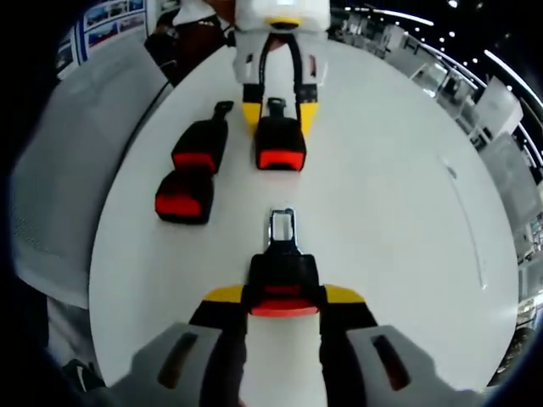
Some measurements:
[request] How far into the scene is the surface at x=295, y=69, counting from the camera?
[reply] 14.8 cm.
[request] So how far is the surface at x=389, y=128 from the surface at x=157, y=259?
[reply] 40.0 cm.
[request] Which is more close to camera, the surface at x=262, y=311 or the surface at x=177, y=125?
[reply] The surface at x=262, y=311.
